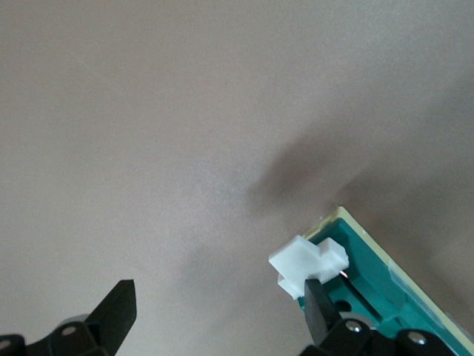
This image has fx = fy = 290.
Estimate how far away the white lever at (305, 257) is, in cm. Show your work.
Real size ≈ 2.6 cm
Edge pixels: (294, 238), (320, 280)
Size in the image = √((320 − 294)² + (280 − 238)²) = 49 px
Depth = focal length × real size ÷ size in the image = 290 × 2.6 ÷ 49 = 15.4 cm
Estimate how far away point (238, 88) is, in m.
0.181
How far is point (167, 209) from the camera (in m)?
0.230
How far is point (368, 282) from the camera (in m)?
0.138
